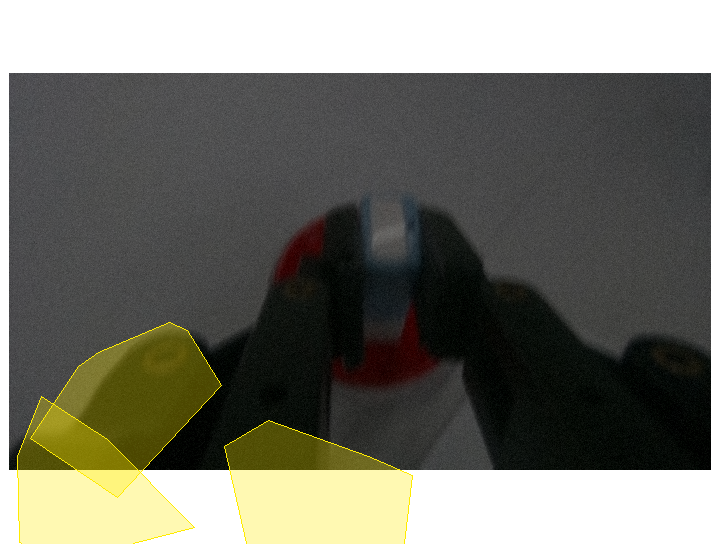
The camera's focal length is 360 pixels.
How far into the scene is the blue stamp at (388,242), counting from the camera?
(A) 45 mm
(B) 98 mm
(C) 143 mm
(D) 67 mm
B
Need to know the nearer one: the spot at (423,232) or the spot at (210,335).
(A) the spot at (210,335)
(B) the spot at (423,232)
B
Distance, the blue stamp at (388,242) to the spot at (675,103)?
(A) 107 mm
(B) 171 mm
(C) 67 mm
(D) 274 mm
D
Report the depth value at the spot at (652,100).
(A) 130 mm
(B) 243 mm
B
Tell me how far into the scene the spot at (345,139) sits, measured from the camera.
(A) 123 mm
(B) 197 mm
B
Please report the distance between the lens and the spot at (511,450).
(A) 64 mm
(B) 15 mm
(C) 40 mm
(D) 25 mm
A
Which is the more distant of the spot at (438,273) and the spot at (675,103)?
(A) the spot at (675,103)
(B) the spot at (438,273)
A
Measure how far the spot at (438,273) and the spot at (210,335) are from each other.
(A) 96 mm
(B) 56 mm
A
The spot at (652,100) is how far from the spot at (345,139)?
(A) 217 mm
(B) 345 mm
A
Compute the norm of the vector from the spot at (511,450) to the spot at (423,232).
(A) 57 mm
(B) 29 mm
A
